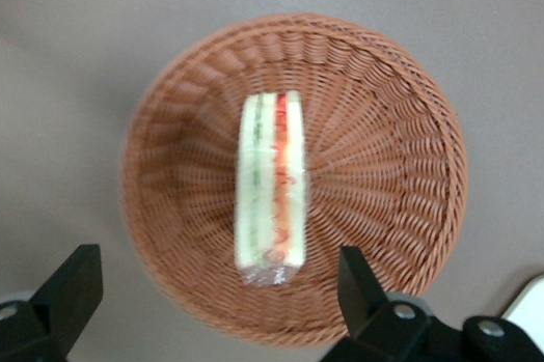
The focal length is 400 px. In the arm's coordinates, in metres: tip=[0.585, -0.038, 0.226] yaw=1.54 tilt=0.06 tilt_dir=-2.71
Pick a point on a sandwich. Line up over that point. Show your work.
Sandwich: pixel (271, 186)
Spot straight below the gripper: (241, 168)
Error right in the image ~ 0.023 m
Error up in the image ~ -0.010 m
Image right, in the arm's axes = (cos(yaw), sin(yaw)) = (cos(1.54), sin(1.54)) = (0.031, 1.000)
Image up, in the arm's axes = (-sin(yaw), cos(yaw)) = (-1.000, 0.031)
Move = error right * image right + error up * image up = 0.023 * (0.031, 1.000) + (-0.010) * (-1.000, 0.031) = (0.011, 0.023) m
Goal = tip + move = (0.585, -0.038) + (0.011, 0.023) = (0.596, -0.015) m
Distance to move = sqrt(0.011**2 + 0.023**2) = 0.025 m
Already lined up (within 0.02 m)? 0.025 >= 0.02, so no
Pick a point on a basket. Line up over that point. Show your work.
Basket: pixel (384, 160)
Spot straight below the gripper: (241, 168)
Error right in the image ~ 0.130 m
Error up in the image ~ -0.009 m
Image right, in the arm's axes = (cos(yaw), sin(yaw)) = (cos(1.54), sin(1.54)) = (0.031, 1.000)
Image up, in the arm's axes = (-sin(yaw), cos(yaw)) = (-1.000, 0.031)
Move = error right * image right + error up * image up = 0.130 * (0.031, 1.000) + (-0.009) * (-1.000, 0.031) = (0.013, 0.130) m
Goal = tip + move = (0.585, -0.038) + (0.013, 0.130) = (0.598, 0.092) m
Distance to move = sqrt(0.013**2 + 0.130**2) = 0.131 m
Already lined up (within 0.02 m)? 0.131 >= 0.02, so no
